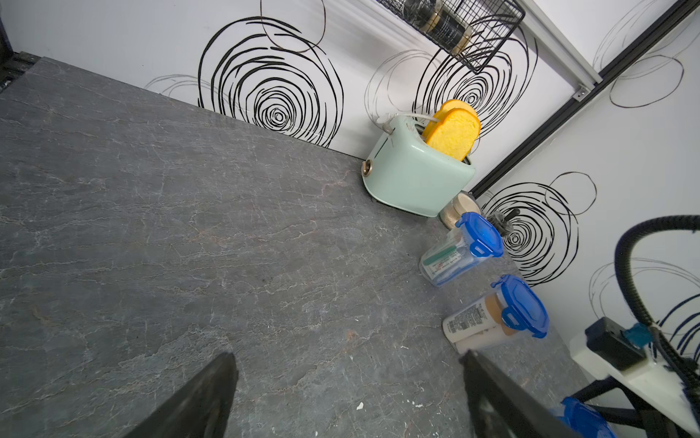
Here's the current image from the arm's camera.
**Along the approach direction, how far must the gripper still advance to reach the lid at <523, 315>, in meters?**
0.191 meters

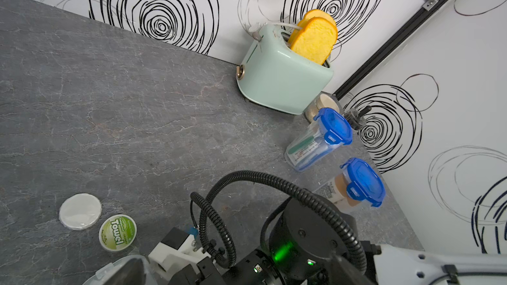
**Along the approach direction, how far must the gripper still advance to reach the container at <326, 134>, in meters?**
0.348 meters

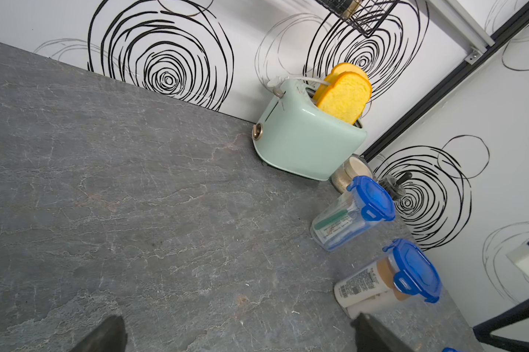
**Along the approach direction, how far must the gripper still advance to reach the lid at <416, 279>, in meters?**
0.192 meters

